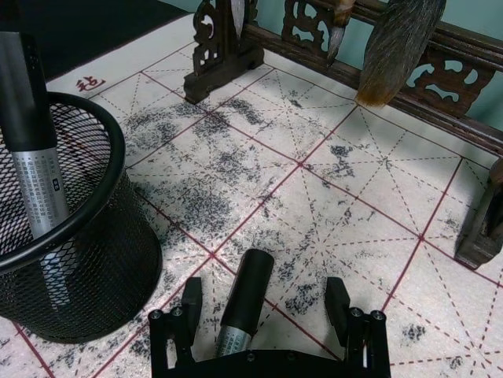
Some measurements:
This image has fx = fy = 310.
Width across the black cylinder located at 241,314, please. 18 mm
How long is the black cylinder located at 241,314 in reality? 44 mm
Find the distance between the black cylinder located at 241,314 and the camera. 159 mm
